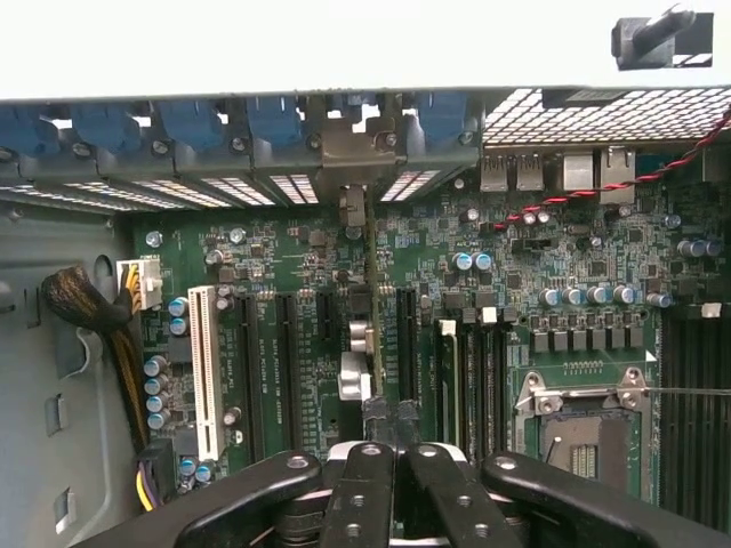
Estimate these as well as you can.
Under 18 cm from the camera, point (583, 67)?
yes

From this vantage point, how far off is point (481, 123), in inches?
About 4.8 in.

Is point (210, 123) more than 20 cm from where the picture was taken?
no

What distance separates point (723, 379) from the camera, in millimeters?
It's 244 mm away.

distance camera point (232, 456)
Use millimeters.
Its depth is about 234 mm.

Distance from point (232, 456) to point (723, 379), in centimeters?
Just about 26.9 cm.

